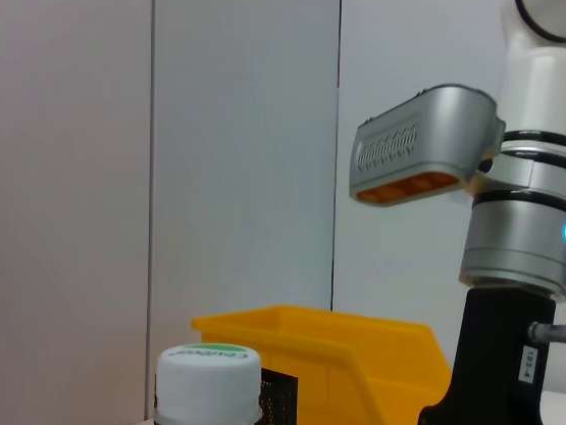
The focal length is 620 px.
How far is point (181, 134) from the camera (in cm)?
70.8
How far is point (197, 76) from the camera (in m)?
0.73
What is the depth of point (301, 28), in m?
0.91
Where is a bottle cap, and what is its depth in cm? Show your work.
Location: (207, 382)
Edges: (156, 385), (260, 385)
Apparent size = 260 − 156 = 104 px
True size ≈ 3.1 cm
Distance = focal length × true size ÷ apparent size = 620 × 3.1 ÷ 104 = 18.5 cm
